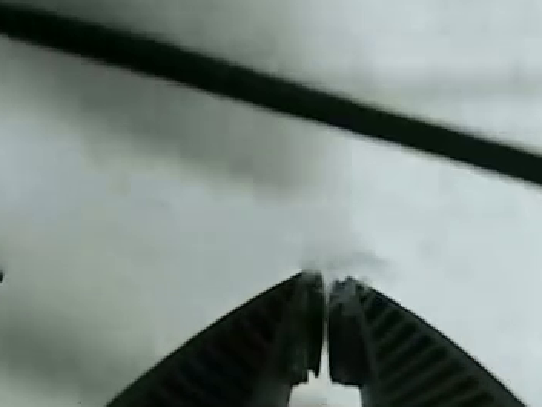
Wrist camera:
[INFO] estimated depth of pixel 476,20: 9.7 cm
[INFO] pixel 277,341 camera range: 11.2 cm
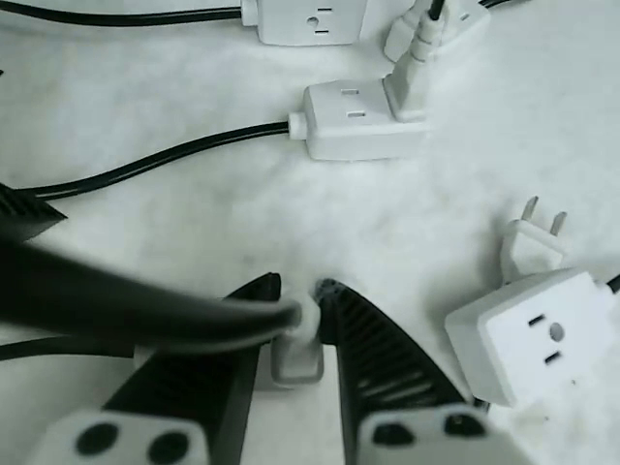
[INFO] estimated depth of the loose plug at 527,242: 16.7 cm
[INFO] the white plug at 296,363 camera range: 12.0 cm
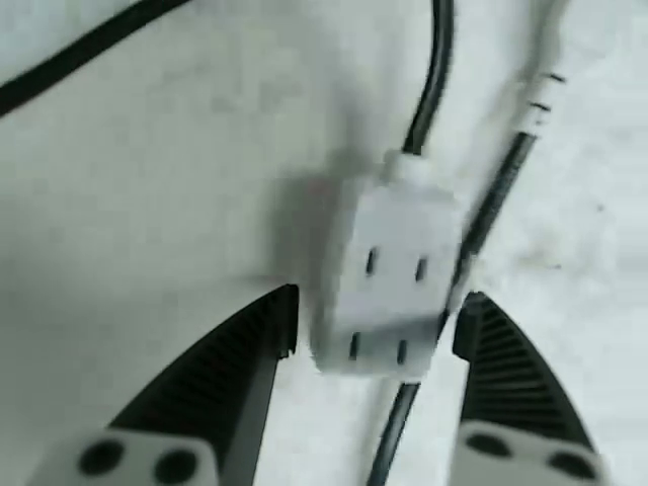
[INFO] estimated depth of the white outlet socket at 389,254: 11.6 cm
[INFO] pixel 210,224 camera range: 12.9 cm
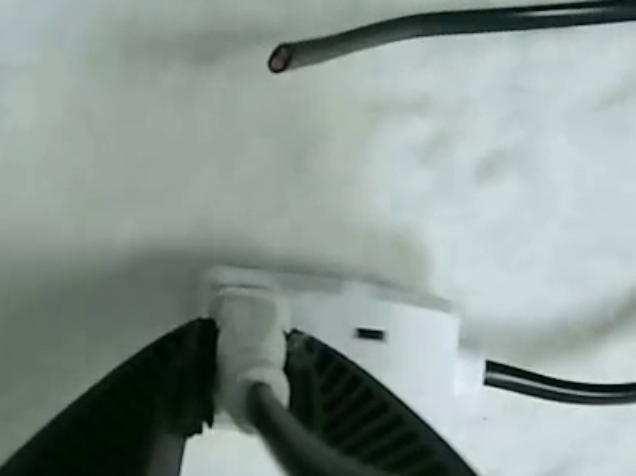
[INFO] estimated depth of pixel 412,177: 13.8 cm
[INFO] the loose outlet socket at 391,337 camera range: 13.8 cm
